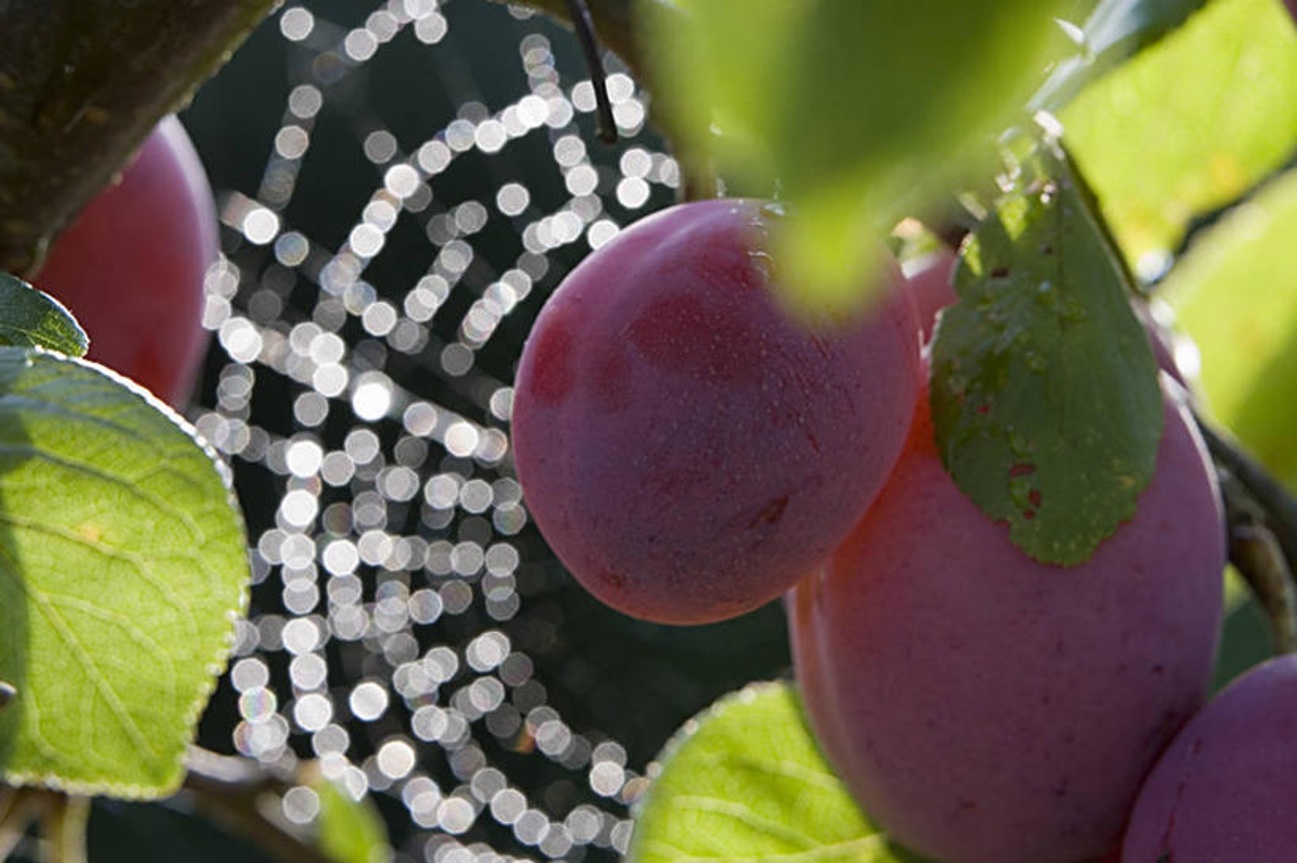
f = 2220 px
What's the depth of the plum near (703, 418) in this frame, in centimetres? Just the number. -> 20.5
Distance from camera: which is greater, pixel (1017, 670) or pixel (119, 263)? -> pixel (119, 263)
Camera distance of the green leaf near (1045, 376), in centimetres? Just the number. -> 22.2
Is the gap between the camera and pixel (1158, 722) smaller than 40 centimetres? Reply YES or NO. -> YES.
How much distance separates the camera from pixel (570, 518), in centimetres? Just the number. -> 21.2
